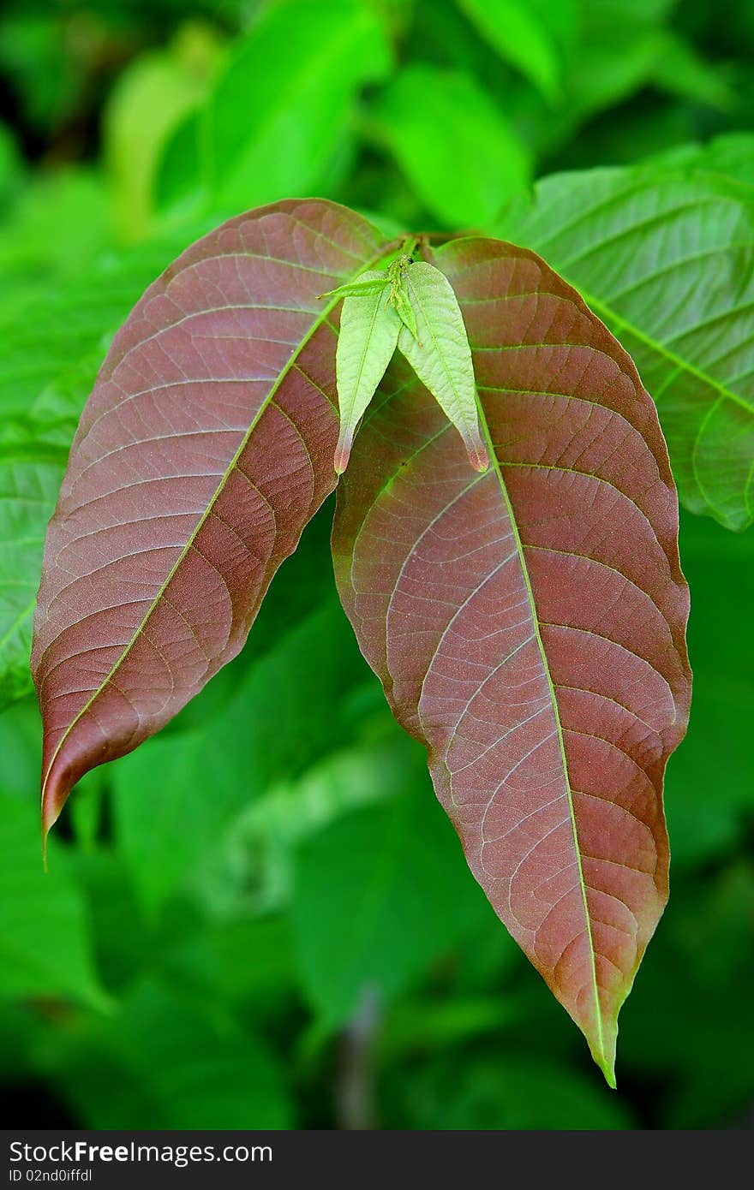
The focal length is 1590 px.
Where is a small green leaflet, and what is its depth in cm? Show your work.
Pixel: (415, 342)
Opposite edges: (377, 270), (476, 470)
Size in the image = √((476 - 377)² + (470 - 270)²) = 223 px
Real size ≈ 3.0 cm
Depth = focal length · real size / size in the image = 1590 · 3.0 / 223 = 21.4 cm
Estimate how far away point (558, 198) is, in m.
0.26
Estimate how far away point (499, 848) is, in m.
0.21
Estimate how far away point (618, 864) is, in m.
0.21
